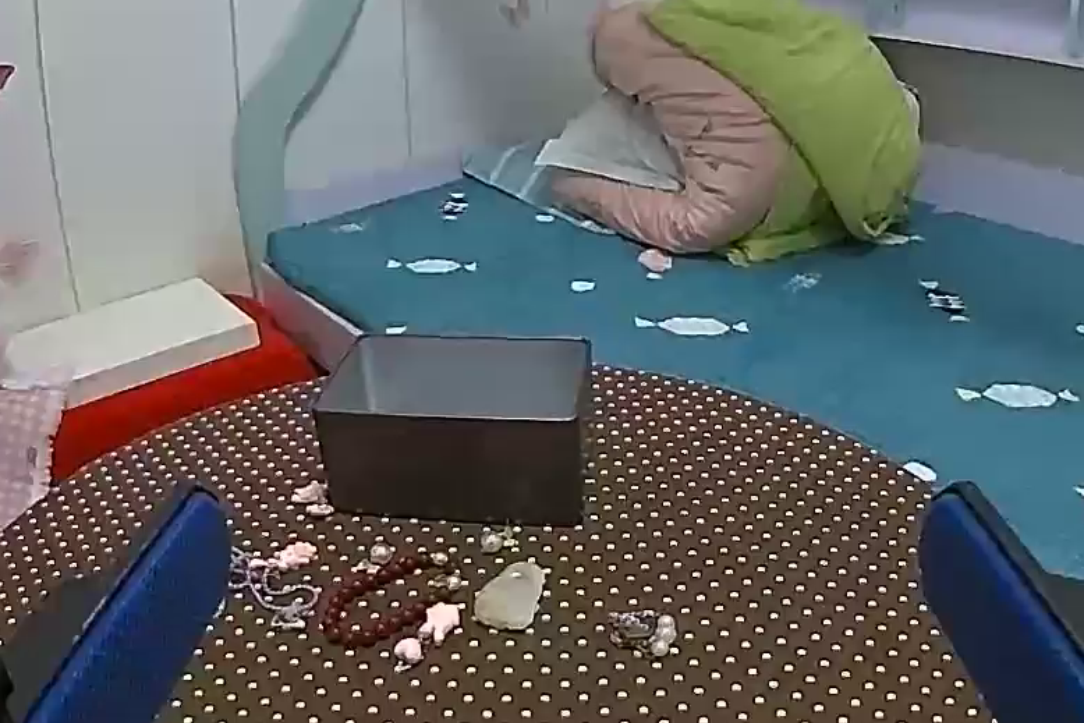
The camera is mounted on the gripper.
| the dark box distance from viewpoint (cm) | 42.9 |
| the dark box width (cm) | 14.2 |
